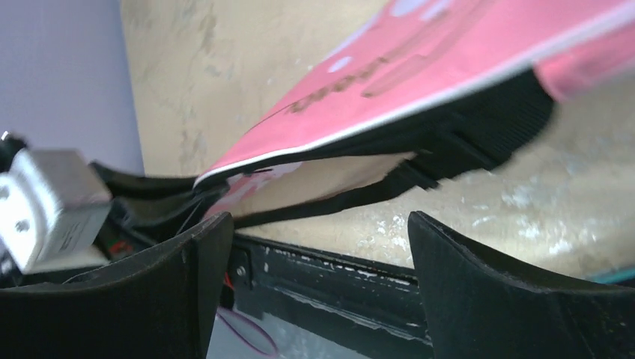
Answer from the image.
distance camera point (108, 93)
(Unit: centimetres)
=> It's roughly 66.6 cm from the lens.
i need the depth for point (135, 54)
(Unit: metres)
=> Approximately 0.642 m.
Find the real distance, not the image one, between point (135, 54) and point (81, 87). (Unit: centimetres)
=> Just about 12.1 cm.
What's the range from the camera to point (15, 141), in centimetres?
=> Its depth is about 15.0 cm.
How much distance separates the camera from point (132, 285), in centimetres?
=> Close to 7.1 cm.
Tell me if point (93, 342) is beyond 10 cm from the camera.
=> no
